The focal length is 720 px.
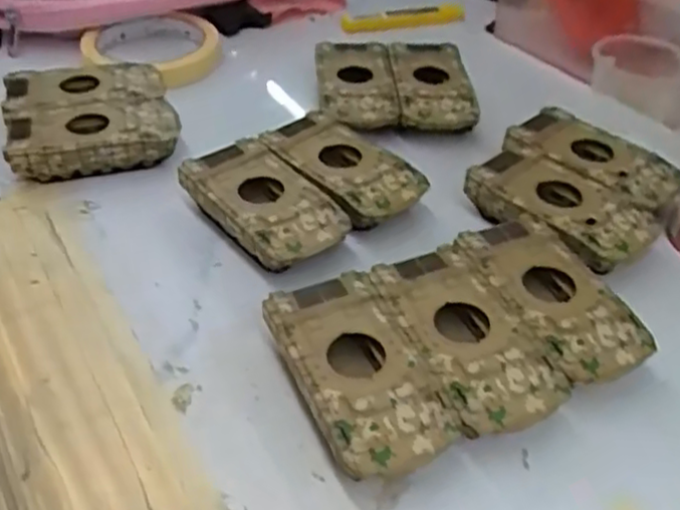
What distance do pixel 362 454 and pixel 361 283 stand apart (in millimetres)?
86

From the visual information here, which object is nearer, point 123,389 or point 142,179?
point 123,389

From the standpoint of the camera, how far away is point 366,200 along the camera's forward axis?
0.38 m

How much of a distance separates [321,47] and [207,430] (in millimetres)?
297

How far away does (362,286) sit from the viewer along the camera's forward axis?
1.065 ft

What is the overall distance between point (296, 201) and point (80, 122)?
0.511ft

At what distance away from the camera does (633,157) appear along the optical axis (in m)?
0.41

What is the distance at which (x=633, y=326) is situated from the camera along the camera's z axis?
315 millimetres

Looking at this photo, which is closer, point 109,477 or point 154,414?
point 109,477

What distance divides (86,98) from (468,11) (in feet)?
1.02

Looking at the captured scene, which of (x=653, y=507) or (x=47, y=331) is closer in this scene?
(x=653, y=507)

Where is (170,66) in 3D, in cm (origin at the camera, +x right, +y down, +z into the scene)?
(-11.7, -13.0, 49.6)

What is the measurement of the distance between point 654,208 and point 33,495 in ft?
1.07

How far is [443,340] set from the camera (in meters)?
0.31

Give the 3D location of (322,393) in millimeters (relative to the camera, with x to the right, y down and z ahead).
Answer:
(-7, 54, 283)

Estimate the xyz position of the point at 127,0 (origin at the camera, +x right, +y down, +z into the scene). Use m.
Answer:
(-0.159, -0.191, 0.541)

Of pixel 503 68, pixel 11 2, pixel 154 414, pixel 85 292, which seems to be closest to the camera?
pixel 154 414

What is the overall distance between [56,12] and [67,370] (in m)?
0.33

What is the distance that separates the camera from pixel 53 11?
52.6cm

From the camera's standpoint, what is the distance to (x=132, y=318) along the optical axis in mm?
341

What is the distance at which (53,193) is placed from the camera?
412mm

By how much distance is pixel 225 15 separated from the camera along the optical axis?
56.8cm

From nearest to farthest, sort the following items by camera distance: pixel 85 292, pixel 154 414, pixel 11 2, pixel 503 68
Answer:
pixel 154 414 < pixel 85 292 < pixel 11 2 < pixel 503 68
